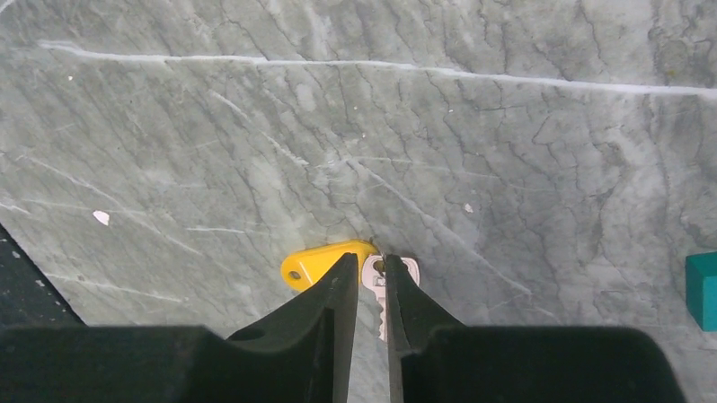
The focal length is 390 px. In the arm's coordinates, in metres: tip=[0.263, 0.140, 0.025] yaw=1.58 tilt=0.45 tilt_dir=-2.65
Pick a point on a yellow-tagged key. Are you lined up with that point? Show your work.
Yellow-tagged key: pixel (306, 264)
Where the gripper would land: (380, 238)
Gap right in the picture ≈ -0.033 m
Gap up in the picture ≈ -0.016 m
Picture right, in the arm's axes = (cos(yaw), sin(yaw)) = (cos(1.58), sin(1.58)) = (-0.009, 1.000)
Picture up, in the arm's axes = (-sin(yaw), cos(yaw)) = (-1.000, -0.009)
Move = gap right × picture right + gap up × picture up = -0.033 × (-0.009, 1.000) + (-0.016) × (-1.000, -0.009) = (0.016, -0.033) m
New position = tip + move = (0.263, 0.140) + (0.016, -0.033) = (0.279, 0.107) m
Length of the move = √(0.016² + (-0.033)²) = 0.037 m
Lined up (within 0.02 m)? 0.037 ≥ 0.02, so no
